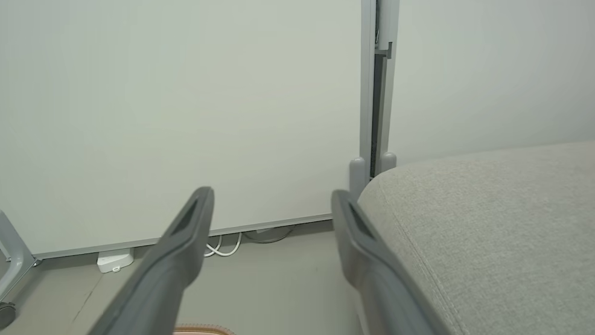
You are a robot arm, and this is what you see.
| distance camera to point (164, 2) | 54.9 centimetres |
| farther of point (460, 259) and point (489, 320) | Point (460, 259) |
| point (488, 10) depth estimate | 63.6 centimetres |
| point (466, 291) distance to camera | 26.4 centimetres |
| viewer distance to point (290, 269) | 75.6 centimetres |
